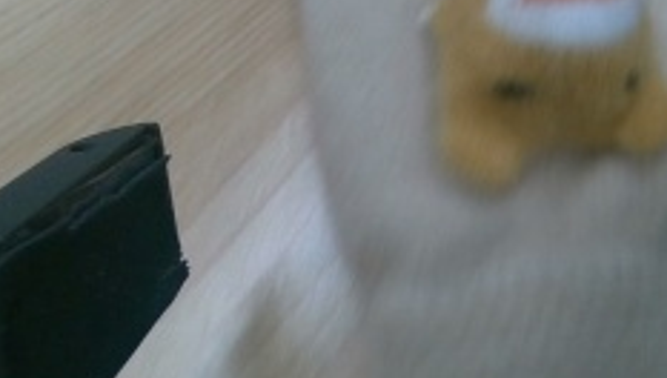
[request] does the camera sit more than 30 cm from the spot at (539, 61)
Reply YES or NO.
[reply] NO
[request] does the camera sit more than 6 cm from the spot at (287, 118)
Reply YES or NO.
[reply] YES
[request] does the camera sit more than 20 cm from the spot at (399, 158)
Reply YES or NO.
[reply] NO
[request] does the camera sit more than 16 cm from the spot at (38, 176)
Reply YES or NO.
[reply] NO
[request] does the camera sit more than 38 cm from the spot at (419, 1)
Reply YES or NO.
[reply] NO
[request] does the camera sit more than 29 cm from the spot at (525, 113)
Reply YES or NO.
[reply] NO
[request] Along the viewing direction, how far away is the spot at (181, 233)? Tell me briefly.
[reply] Roughly 14.5 cm.
